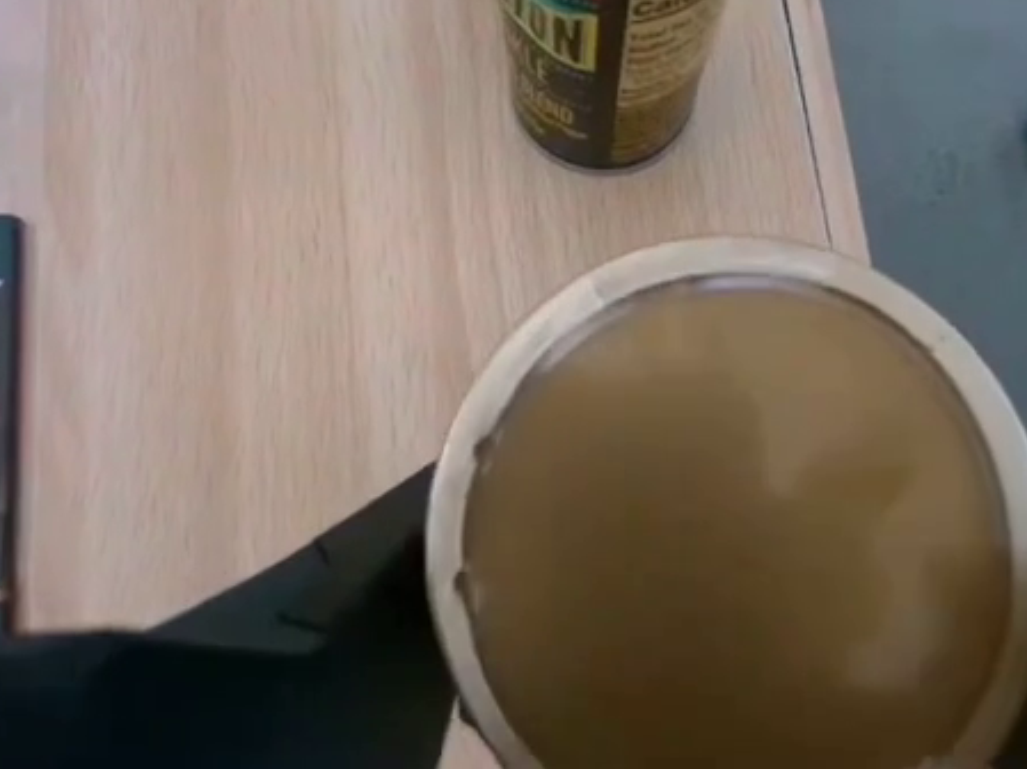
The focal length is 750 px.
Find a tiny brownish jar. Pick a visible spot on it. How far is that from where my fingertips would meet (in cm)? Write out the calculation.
Where the fingertips would meet: pixel (695, 486), depth ≈ 10.9 cm
Tiny brownish jar: pixel (611, 10), depth ≈ 13.6 cm
Ahead = object depth - fingertip depth = 13.6 - 10.9 = 2.7 cm
Right of the fingertips ≈ -1.2 cm
Down from the fingertips ≈ -8.2 cm
Total distance = √(ahead² + right² + down²) = √(2.7² + (-1.2)² + (-8.2)²) = 8.7 cm
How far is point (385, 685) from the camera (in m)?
0.07
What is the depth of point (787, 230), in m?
0.19
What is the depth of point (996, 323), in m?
1.07
